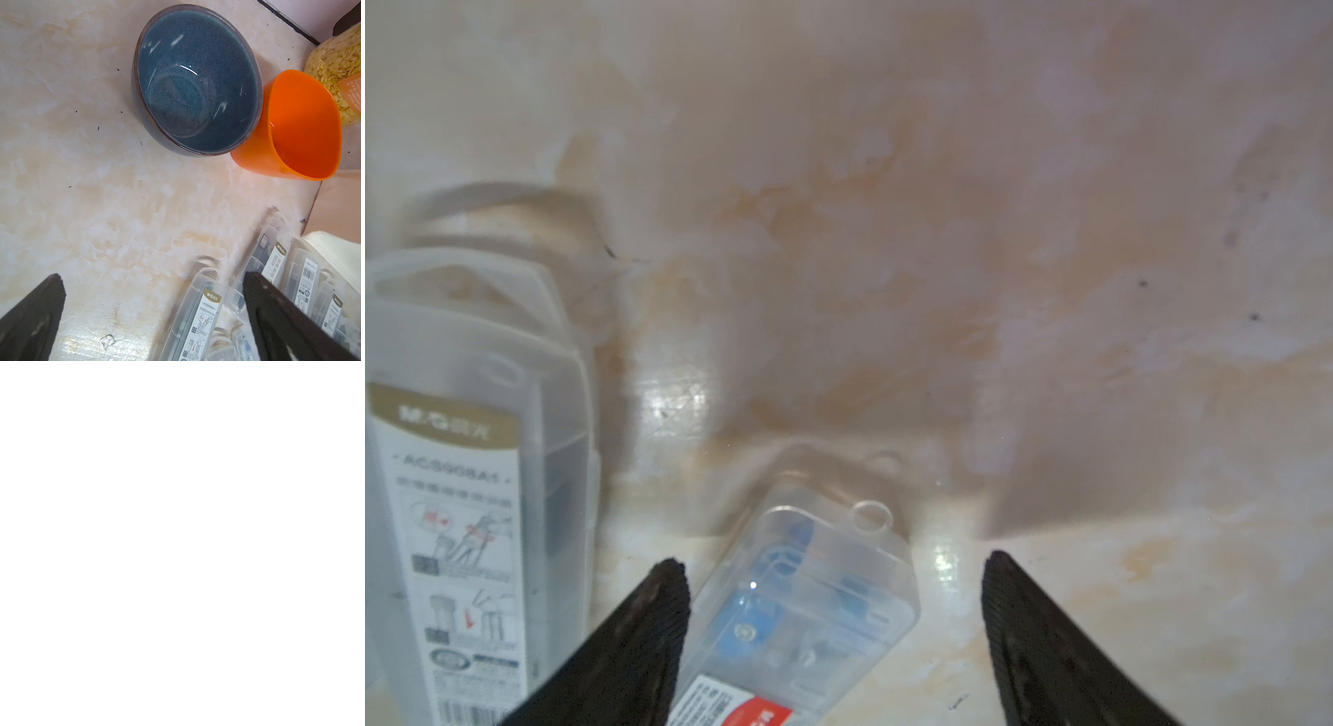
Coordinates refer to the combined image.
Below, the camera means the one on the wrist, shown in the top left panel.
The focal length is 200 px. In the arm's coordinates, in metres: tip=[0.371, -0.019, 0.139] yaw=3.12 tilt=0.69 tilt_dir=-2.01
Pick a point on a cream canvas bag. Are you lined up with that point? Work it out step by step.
Cream canvas bag: at (360, 268)
Spot straight below the gripper: (113, 243)
Offset right in the picture ≈ 0.355 m
Offset up in the picture ≈ -0.049 m
Picture right, in the arm's axes = (cos(yaw), sin(yaw)) = (cos(3.12), sin(3.12)) = (-1.000, 0.022)
Picture up, in the arm's axes = (-sin(yaw), cos(yaw)) = (-0.022, -1.000)
Move = offset right * picture right + offset up * picture up = 0.355 * (-1.000, 0.022) + (-0.049) * (-0.022, -1.000) = (-0.354, 0.057) m
Target = tip + move = (0.371, -0.019) + (-0.354, 0.057) = (0.017, 0.038) m
Length of the move = sqrt((-0.354)^2 + 0.057^2) = 0.359 m
Lined up (within 0.02 m)? 0.359 >= 0.02, so no
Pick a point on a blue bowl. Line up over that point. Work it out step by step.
Blue bowl: at (194, 80)
Spot straight below the gripper: (113, 243)
Offset right in the picture ≈ 0.092 m
Offset up in the picture ≈ 0.180 m
Picture right, in the arm's axes = (cos(yaw), sin(yaw)) = (cos(3.12), sin(3.12)) = (-1.000, 0.022)
Picture up, in the arm's axes = (-sin(yaw), cos(yaw)) = (-0.022, -1.000)
Move = offset right * picture right + offset up * picture up = 0.092 * (-1.000, 0.022) + 0.180 * (-0.022, -1.000) = (-0.096, -0.178) m
Target = tip + move = (0.371, -0.019) + (-0.096, -0.178) = (0.275, -0.197) m
Length of the move = sqrt((-0.096)^2 + (-0.178)^2) = 0.202 m
Lined up to begin with (within 0.02 m)? 0.202 >= 0.02, so no
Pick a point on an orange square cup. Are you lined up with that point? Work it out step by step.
Orange square cup: at (298, 125)
Spot straight below the gripper: (113, 243)
Offset right in the picture ≈ 0.237 m
Offset up in the picture ≈ 0.137 m
Picture right, in the arm's axes = (cos(yaw), sin(yaw)) = (cos(3.12), sin(3.12)) = (-1.000, 0.022)
Picture up, in the arm's axes = (-sin(yaw), cos(yaw)) = (-0.022, -1.000)
Move = offset right * picture right + offset up * picture up = 0.237 * (-1.000, 0.022) + 0.137 * (-0.022, -1.000) = (-0.240, -0.132) m
Target = tip + move = (0.371, -0.019) + (-0.240, -0.132) = (0.131, -0.151) m
Length of the move = sqrt((-0.240)^2 + (-0.132)^2) = 0.274 m
Lined up (within 0.02 m)? 0.274 >= 0.02, so no
